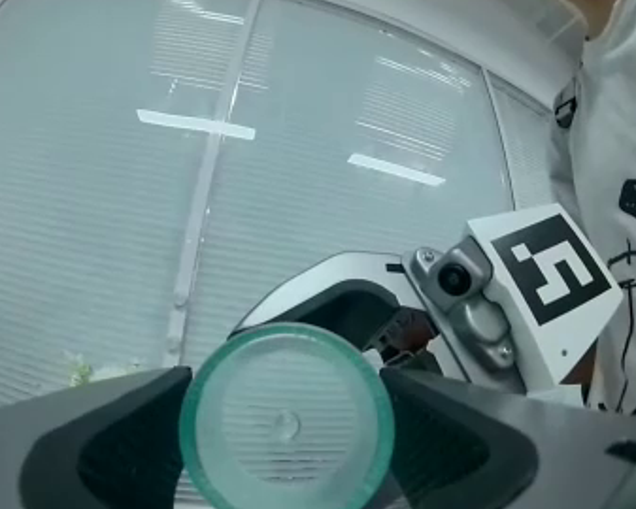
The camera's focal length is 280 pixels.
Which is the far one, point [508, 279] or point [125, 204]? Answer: Point [125, 204].
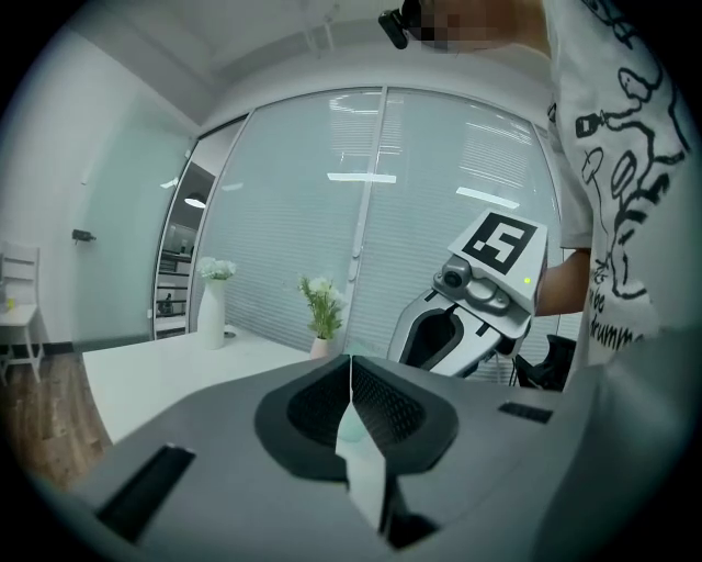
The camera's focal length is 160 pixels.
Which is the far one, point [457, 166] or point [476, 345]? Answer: Point [457, 166].
